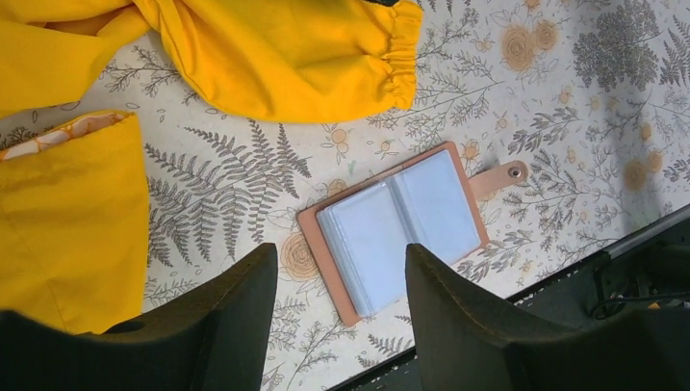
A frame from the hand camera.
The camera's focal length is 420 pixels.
<question>Find the depth of point (532, 308). Answer in centimetres. A rough figure will do.</question>
<answer>42</answer>
<question>What depth would a depth sensor at the camera report for point (386, 325)? Answer in centimetres. A rough figure will do.</question>
<answer>36</answer>
<question>From the camera, how far is point (396, 53)? Answer in centimetres. A rough figure will do.</question>
<answer>34</answer>
<question>How do point (648, 108) and point (414, 233) compare, which is closer to the camera?</question>
<answer>point (414, 233)</answer>
